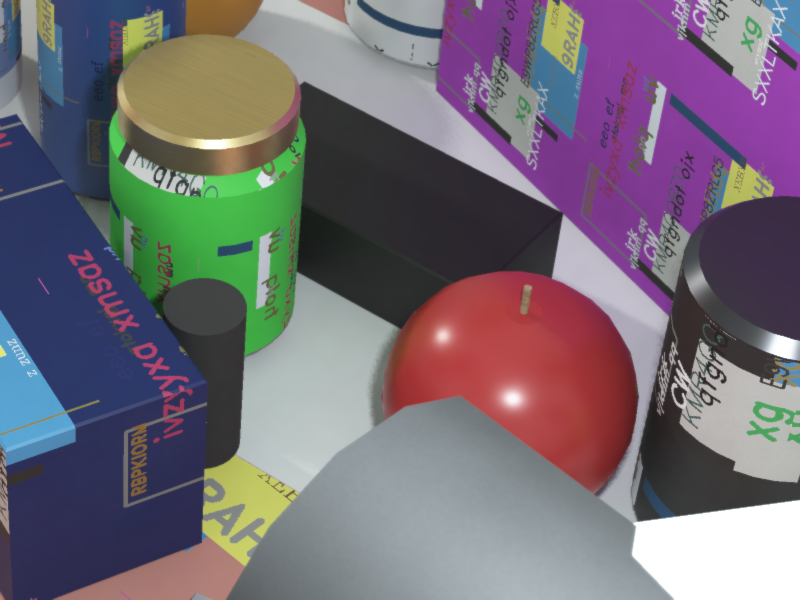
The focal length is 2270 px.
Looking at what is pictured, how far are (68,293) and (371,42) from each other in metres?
0.26

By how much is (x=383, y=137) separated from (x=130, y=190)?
126 millimetres

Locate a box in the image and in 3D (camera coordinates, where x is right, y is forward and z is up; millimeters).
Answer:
(405, 214), at (2, 800, 30)

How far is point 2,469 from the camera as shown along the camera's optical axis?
0.66 metres

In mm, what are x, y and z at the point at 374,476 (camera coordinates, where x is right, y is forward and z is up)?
(-4, 368, -29)

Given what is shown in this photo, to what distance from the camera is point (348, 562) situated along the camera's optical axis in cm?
36.1

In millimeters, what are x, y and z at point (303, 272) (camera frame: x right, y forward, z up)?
(-35, 820, 10)

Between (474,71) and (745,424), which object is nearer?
(745,424)

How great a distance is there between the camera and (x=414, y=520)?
36.2 cm

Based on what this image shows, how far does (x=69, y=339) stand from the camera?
68.3 cm

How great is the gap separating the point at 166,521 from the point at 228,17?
24.6cm

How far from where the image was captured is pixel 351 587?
35.9cm

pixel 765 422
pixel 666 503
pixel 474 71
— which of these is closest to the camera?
pixel 765 422

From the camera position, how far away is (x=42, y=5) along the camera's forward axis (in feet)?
2.60

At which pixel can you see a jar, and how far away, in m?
(210, 174), 0.723 m

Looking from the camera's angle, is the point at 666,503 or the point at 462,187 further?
the point at 462,187

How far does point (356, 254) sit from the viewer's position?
0.80 m

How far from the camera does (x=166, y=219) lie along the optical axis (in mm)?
735

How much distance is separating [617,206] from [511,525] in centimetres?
47.2
